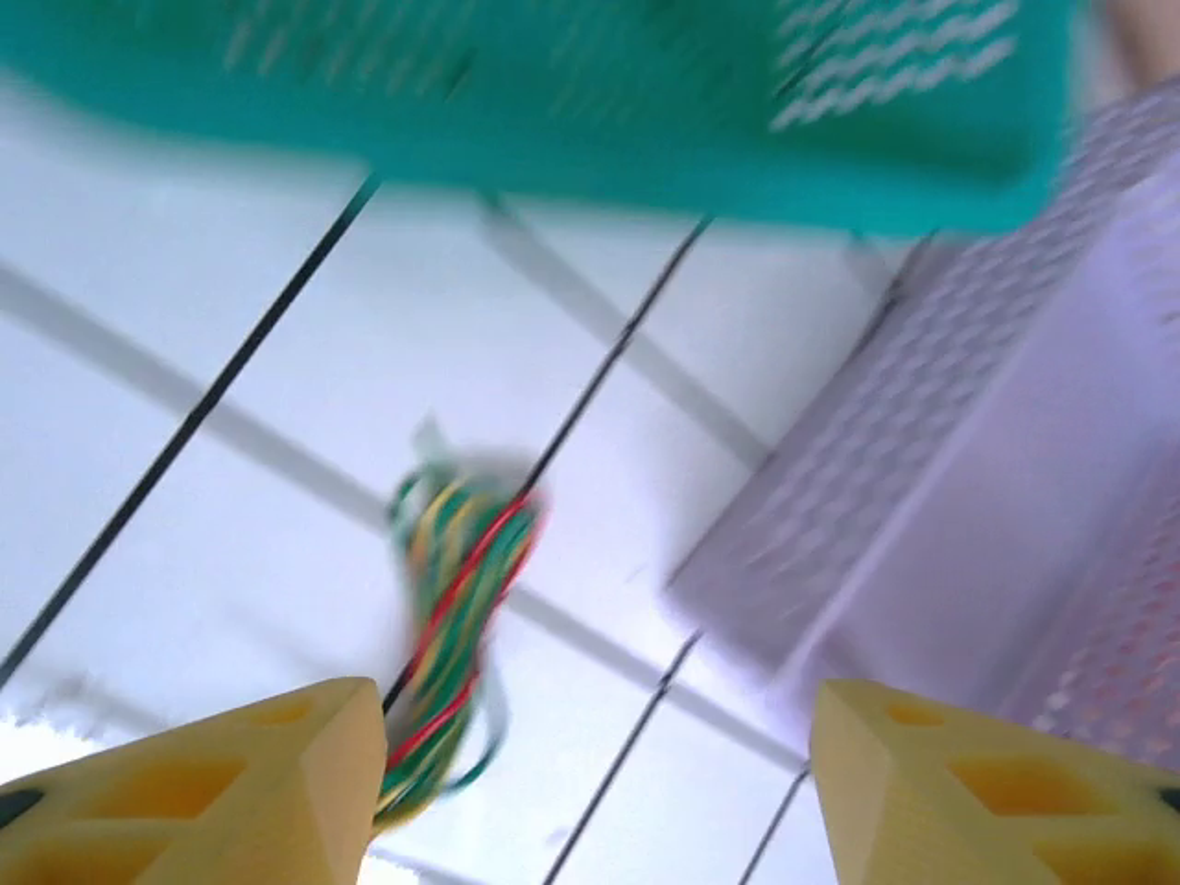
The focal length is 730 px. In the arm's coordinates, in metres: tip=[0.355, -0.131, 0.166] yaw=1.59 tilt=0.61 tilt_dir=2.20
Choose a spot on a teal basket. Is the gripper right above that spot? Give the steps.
Teal basket: pixel (904, 118)
Where the gripper would land: (345, 500)
Gap right in the image ~ 0.162 m
Gap up in the image ~ 0.121 m
Image right, in the arm's axes = (cos(yaw), sin(yaw)) = (cos(1.59), sin(1.59)) = (-0.019, 1.000)
Image up, in the arm's axes = (-sin(yaw), cos(yaw)) = (-1.000, -0.019)
Move = gap right * image right + gap up * image up = 0.162 * (-0.019, 1.000) + 0.121 * (-1.000, -0.019) = (-0.124, 0.160) m
Goal = tip + move = (0.355, -0.131) + (-0.124, 0.160) = (0.231, 0.029) m
Distance to move = sqrt((-0.124)**2 + 0.160**2) = 0.202 m
Lined up (within 0.02 m)? 0.202 >= 0.02, so no
